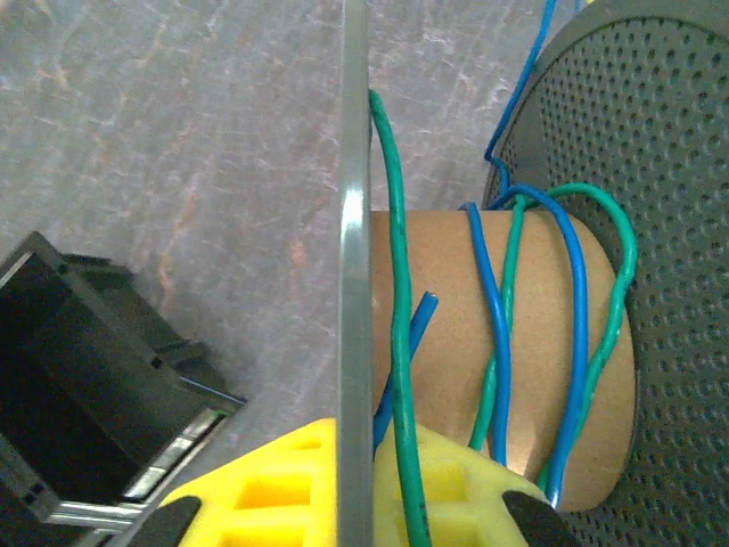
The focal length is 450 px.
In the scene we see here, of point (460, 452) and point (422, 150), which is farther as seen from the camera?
point (422, 150)

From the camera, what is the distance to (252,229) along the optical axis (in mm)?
368

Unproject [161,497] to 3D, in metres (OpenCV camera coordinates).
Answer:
(-0.161, 0.181, 0.361)

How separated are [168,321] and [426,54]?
0.306 metres

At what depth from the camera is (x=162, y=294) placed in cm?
37.0

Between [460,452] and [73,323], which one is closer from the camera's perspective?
[460,452]

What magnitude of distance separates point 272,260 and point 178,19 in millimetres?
224

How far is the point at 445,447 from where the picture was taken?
0.076m

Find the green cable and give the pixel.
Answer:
[398, 286]

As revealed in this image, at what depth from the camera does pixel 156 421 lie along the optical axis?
36.2 centimetres

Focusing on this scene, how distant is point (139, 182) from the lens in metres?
0.376

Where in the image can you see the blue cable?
(575,309)

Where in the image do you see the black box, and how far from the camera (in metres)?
[80,377], 0.367 metres

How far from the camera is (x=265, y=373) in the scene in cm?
36.1

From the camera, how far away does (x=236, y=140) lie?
37.2 cm

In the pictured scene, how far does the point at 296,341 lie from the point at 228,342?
5.6 cm

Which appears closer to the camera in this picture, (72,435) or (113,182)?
(72,435)

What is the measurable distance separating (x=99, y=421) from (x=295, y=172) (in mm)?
260

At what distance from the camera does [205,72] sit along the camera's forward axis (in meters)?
0.377

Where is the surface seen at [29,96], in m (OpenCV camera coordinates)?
(-0.287, -0.155, 0.386)
